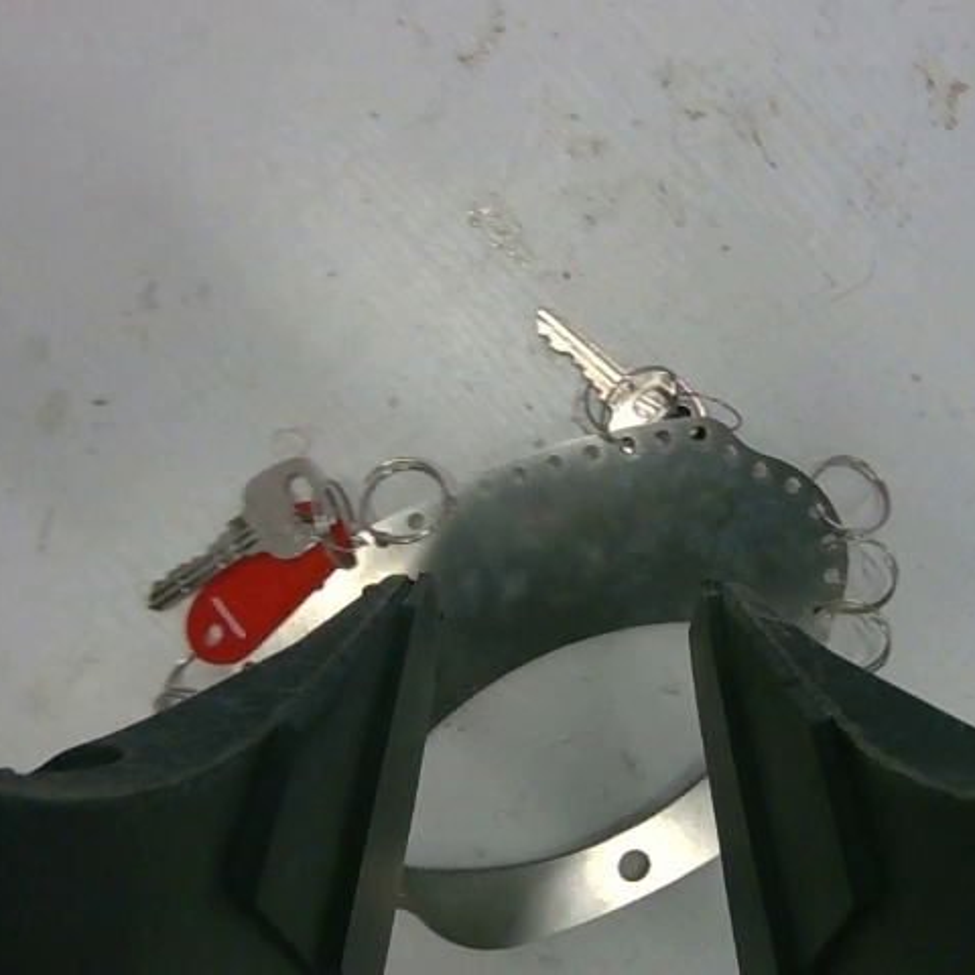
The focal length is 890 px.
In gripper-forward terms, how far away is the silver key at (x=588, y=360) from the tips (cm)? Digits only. 9.7
